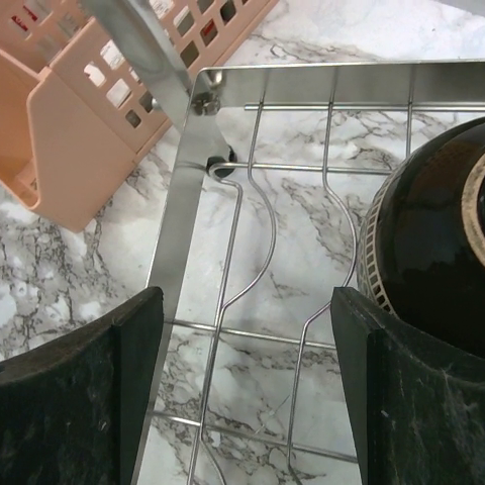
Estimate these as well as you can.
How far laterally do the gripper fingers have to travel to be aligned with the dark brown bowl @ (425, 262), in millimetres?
55 millimetres right.
